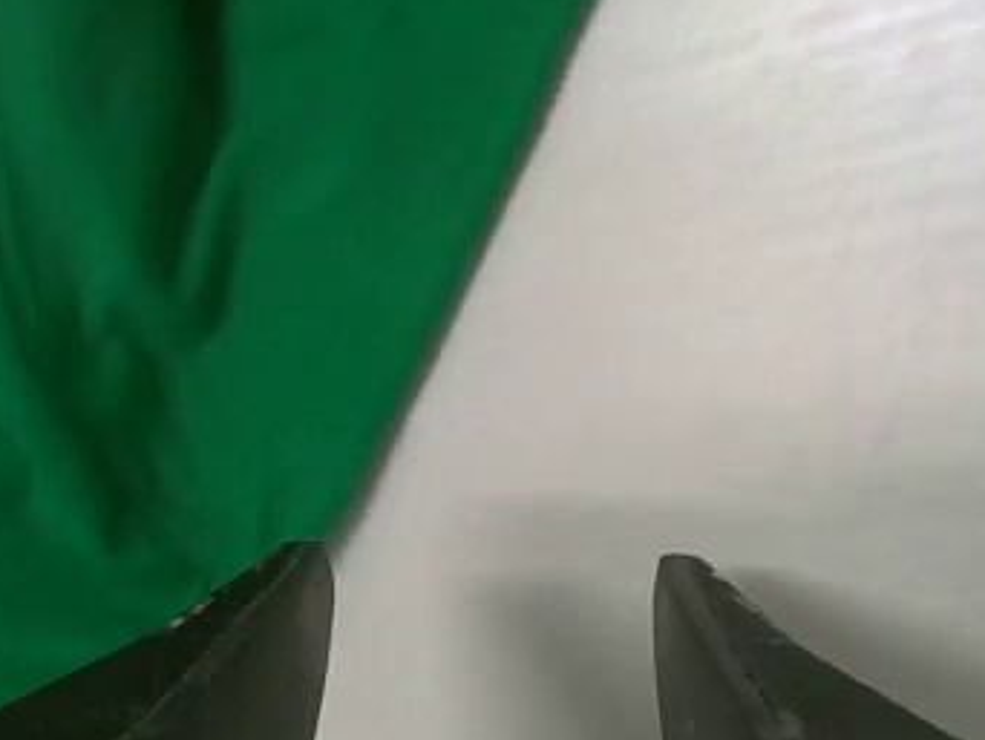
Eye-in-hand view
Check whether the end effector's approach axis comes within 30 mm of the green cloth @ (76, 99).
No

